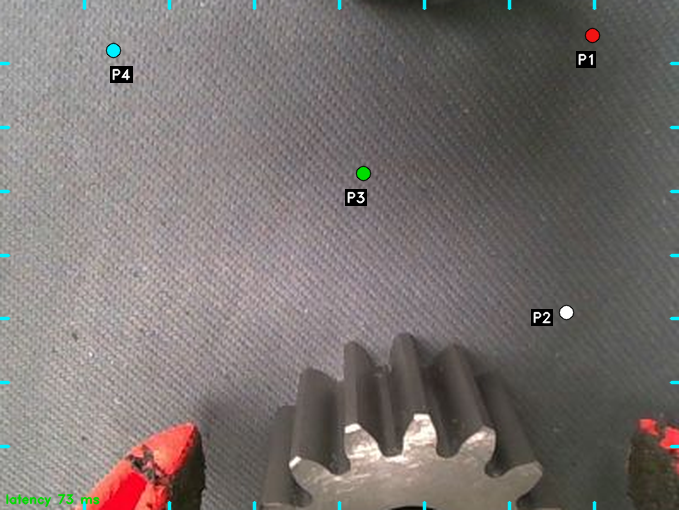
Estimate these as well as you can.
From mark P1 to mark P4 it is 2.6 inches.
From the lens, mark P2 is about 4.1 inches away.
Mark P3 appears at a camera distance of 3.9 inches.
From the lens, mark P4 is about 3.7 inches away.
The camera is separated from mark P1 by 3.6 inches.
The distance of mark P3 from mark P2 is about 1.6 inches.
